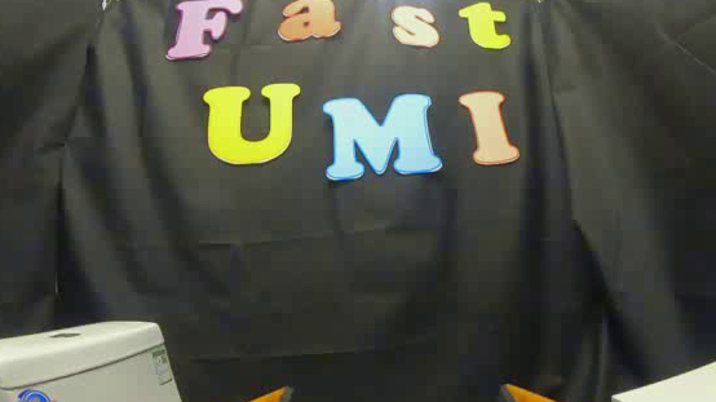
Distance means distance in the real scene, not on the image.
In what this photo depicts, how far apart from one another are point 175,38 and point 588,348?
198.4cm

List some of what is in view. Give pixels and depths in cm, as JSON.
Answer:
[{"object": "black cloth wall", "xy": [370, 290], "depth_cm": 126.5}]

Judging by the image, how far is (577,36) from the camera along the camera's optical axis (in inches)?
48.11

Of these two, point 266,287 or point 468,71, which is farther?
point 468,71

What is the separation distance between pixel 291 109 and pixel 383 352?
976 mm

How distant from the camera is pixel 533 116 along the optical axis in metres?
1.377

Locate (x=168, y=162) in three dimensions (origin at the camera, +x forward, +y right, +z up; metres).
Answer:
(1.287, -0.637, 0.148)

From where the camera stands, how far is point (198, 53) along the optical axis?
1.441 m

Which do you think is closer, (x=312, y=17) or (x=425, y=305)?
(x=425, y=305)

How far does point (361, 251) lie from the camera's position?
1.294 metres

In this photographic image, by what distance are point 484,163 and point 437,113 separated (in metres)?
0.260

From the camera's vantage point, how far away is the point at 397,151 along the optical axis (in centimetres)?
137.2

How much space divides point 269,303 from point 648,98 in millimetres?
1296

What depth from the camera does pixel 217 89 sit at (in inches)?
55.36

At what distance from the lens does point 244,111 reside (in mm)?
1397

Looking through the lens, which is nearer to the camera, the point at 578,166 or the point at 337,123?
the point at 578,166

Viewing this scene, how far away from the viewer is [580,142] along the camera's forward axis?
116.0cm

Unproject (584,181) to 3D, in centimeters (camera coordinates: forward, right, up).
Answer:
(112.5, 68.1, 7.0)
